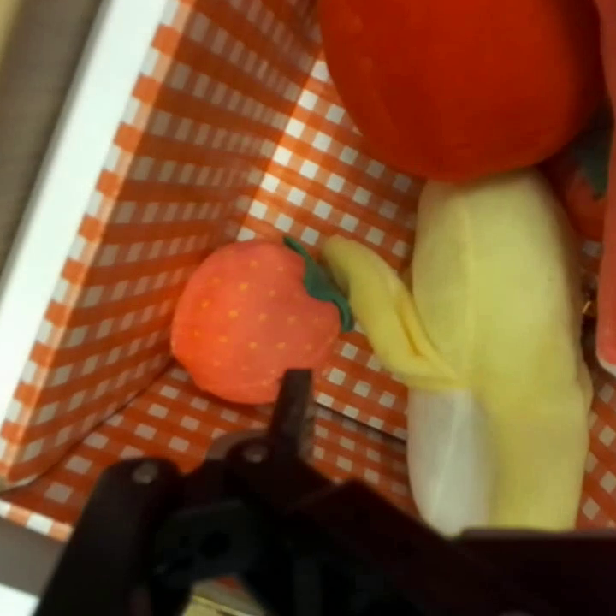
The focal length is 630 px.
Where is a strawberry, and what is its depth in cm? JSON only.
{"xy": [253, 325], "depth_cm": 18.8}
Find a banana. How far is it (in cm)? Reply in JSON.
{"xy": [505, 350], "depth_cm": 18.2}
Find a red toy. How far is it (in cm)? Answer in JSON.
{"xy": [463, 80], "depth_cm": 15.3}
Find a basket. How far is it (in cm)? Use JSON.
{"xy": [133, 232], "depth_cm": 14.4}
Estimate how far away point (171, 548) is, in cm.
10.5
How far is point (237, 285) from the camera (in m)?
0.189
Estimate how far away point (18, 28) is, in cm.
9.9
